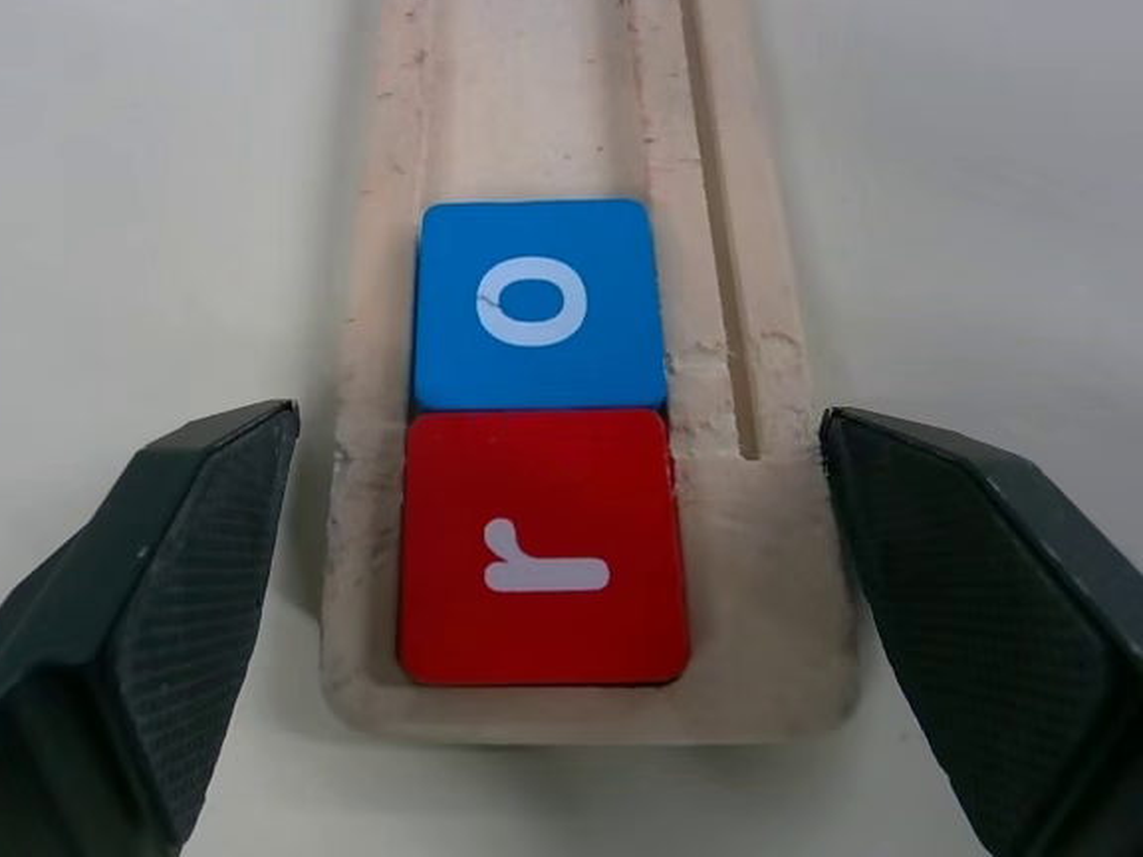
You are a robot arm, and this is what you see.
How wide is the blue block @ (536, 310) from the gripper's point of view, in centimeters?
It measures about 3.0 cm.
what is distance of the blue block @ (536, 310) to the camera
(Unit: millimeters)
Estimated at 96 mm.
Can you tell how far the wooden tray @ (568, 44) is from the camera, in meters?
Its depth is about 0.125 m.
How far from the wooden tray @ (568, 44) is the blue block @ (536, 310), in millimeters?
Close to 55 mm.
